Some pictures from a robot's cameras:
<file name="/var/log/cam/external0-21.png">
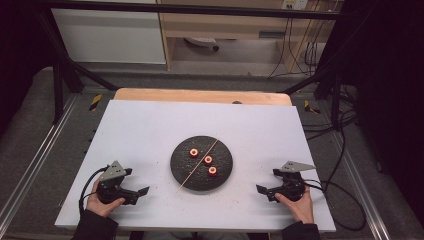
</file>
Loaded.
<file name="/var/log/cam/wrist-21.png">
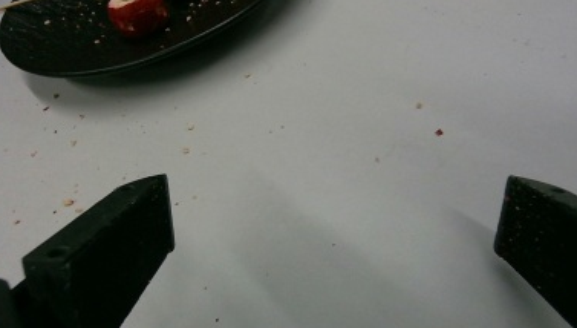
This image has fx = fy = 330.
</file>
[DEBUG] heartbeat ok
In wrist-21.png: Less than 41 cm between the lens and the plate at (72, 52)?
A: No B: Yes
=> B: Yes
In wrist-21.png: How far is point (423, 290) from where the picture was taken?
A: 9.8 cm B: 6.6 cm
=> A: 9.8 cm
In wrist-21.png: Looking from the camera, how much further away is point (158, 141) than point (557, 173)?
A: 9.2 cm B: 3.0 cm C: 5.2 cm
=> C: 5.2 cm
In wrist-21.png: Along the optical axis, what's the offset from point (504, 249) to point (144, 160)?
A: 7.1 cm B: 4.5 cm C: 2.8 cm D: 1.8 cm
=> A: 7.1 cm
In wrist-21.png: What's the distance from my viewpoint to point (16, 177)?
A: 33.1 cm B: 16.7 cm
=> B: 16.7 cm
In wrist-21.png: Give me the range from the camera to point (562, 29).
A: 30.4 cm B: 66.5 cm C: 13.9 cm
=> C: 13.9 cm
